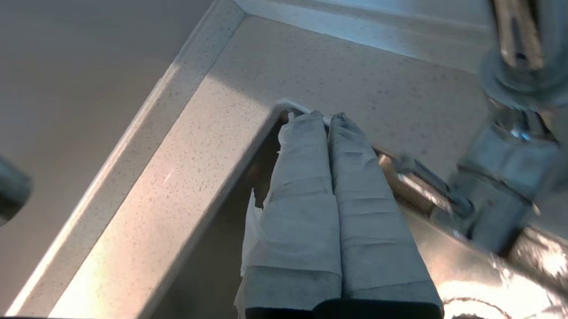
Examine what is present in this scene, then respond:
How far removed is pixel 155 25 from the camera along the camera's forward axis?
1.561ft

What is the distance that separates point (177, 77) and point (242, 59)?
104 millimetres

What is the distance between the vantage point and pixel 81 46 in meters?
0.433

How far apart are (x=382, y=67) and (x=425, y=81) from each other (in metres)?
0.047

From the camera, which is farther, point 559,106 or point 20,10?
point 20,10

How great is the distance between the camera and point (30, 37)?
0.397 meters

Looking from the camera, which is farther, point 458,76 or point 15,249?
point 15,249

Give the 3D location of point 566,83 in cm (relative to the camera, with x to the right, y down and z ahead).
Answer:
(12.9, -3.5, 16.0)

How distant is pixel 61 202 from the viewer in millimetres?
498

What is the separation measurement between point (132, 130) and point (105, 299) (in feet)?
0.718

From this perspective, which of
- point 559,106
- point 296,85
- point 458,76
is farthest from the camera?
point 296,85

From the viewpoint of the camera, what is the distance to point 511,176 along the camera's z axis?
19.0cm

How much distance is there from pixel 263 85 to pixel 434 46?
0.650ft

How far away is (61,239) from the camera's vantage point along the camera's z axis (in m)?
0.508

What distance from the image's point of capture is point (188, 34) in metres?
0.506

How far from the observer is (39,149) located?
0.453m

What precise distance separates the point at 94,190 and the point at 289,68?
1.042 feet

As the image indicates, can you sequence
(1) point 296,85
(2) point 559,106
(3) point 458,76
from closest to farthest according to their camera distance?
(2) point 559,106, (3) point 458,76, (1) point 296,85

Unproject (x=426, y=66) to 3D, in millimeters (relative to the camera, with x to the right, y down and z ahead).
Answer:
(127, -83, 318)

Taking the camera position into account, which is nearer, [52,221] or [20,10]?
[20,10]

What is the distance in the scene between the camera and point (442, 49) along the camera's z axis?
0.301 metres

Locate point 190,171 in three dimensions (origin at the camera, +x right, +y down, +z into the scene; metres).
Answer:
(-0.114, 0.015, 0.448)

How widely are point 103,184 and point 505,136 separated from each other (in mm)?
484
